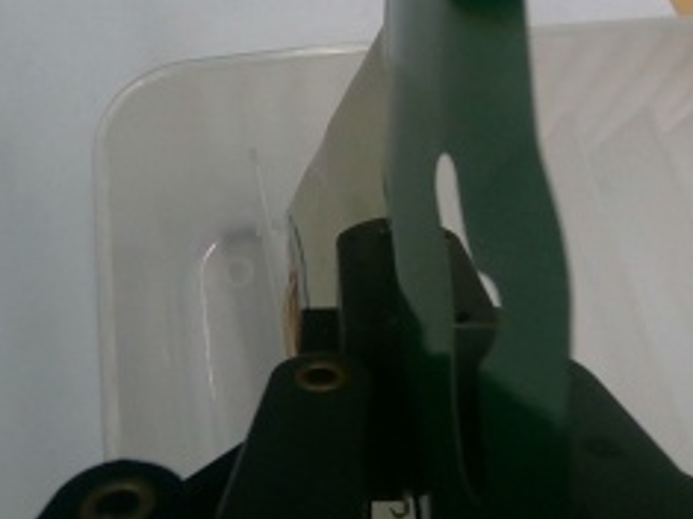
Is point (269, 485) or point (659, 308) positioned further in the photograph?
point (659, 308)

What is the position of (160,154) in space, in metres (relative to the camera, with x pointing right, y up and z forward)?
(-0.054, 0.030, 0.183)

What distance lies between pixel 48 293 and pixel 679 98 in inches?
9.22

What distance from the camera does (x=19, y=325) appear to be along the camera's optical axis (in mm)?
226

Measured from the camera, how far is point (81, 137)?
0.830ft

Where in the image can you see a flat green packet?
(473, 148)

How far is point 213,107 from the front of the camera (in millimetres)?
178

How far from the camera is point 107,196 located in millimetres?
153

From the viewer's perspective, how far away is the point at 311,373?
79 mm

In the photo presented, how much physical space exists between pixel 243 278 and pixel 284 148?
0.195ft

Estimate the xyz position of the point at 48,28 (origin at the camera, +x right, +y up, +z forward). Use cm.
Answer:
(-12.8, 9.9, 26.9)

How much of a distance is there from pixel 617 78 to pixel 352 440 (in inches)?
7.22

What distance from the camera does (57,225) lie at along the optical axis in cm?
24.0

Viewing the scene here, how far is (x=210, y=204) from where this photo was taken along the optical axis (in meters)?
0.223

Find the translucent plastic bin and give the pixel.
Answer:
[157, 249]

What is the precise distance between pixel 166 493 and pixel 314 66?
133 millimetres

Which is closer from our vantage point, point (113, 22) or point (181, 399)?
point (181, 399)

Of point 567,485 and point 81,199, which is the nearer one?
point 567,485

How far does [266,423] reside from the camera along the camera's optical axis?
6.9cm
